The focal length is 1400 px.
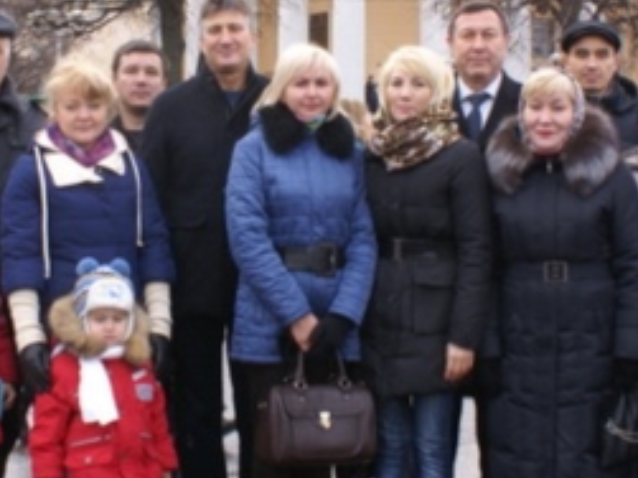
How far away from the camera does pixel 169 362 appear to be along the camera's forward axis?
5.12 metres

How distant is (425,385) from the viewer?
510 cm

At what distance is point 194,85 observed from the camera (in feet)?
18.3

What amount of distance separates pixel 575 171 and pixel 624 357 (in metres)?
0.68

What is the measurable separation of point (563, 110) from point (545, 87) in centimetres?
10

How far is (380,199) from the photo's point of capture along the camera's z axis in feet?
16.9

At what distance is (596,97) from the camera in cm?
646

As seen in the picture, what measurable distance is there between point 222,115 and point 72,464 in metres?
1.50

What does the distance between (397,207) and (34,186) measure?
1.32 metres

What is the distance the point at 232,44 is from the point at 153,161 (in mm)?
559

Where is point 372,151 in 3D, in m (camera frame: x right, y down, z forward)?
(0.19, -0.32, 5.18)

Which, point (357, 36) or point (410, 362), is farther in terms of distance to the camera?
point (357, 36)

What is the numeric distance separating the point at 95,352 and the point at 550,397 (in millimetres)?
1634

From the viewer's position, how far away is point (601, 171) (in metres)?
5.10

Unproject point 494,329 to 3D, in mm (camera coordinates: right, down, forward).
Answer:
(633, 323, 5191)

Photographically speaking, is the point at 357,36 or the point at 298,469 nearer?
the point at 298,469

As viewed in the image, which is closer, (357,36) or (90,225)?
(90,225)

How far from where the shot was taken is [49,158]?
5.07 meters

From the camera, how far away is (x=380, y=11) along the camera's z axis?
5533 centimetres

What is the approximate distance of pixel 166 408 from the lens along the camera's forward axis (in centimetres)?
542

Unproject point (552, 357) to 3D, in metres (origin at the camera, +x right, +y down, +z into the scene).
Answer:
(0.83, 0.42, 5.12)
